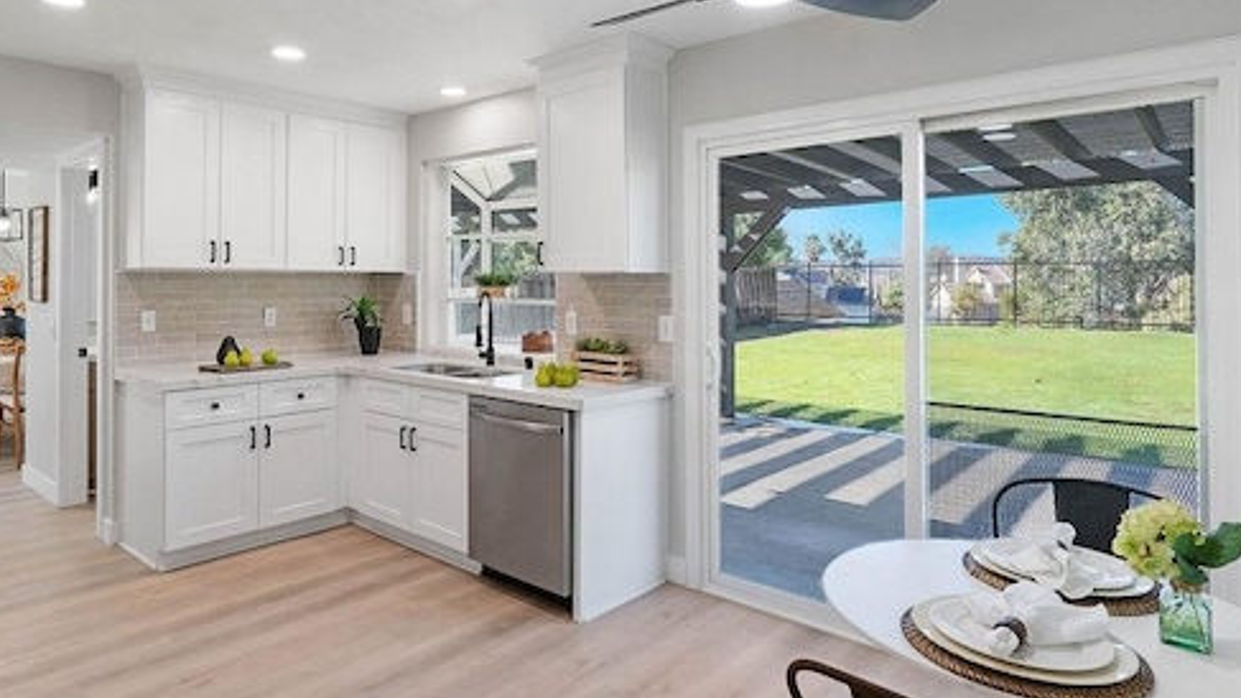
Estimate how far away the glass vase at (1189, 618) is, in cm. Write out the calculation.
Edge pixels: (1201, 586), (1202, 654)
True size ≈ 13.4 cm
Apparent size = sqrt((1202 - 1201)^2 + (654 - 586)^2) = 68 px
Focal length ≈ 800 px
Distance = focal length * true size / apparent size = 800 * 13.4 / 68 = 157.6 cm
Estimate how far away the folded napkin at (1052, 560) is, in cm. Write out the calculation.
Edge pixels: (1015, 568), (1093, 569)
True size ≈ 18.3 cm
Apparent size = sqrt((1093 - 1015)^2 + (569 - 568)^2) = 78 px
Distance = focal length * true size / apparent size = 800 * 18.3 / 78 = 187.7 cm
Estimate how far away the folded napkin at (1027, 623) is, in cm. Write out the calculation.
Edge pixels: (980, 623), (1101, 607)
True size ≈ 23.3 cm
Apparent size = sqrt((1101 - 980)^2 + (623 - 607)^2) = 122 px
Distance = focal length * true size / apparent size = 800 * 23.3 / 122 = 152.8 cm
